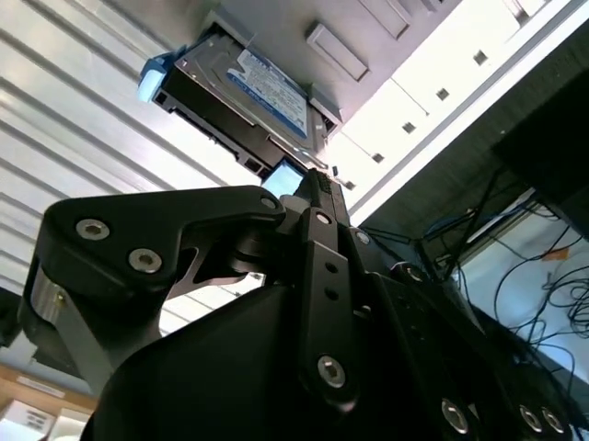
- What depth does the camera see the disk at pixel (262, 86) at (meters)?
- Approximately 0.226 meters.
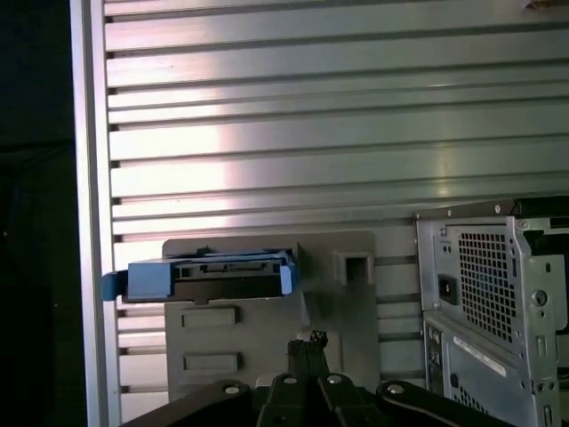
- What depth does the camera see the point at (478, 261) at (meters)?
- Approximately 0.267 meters.
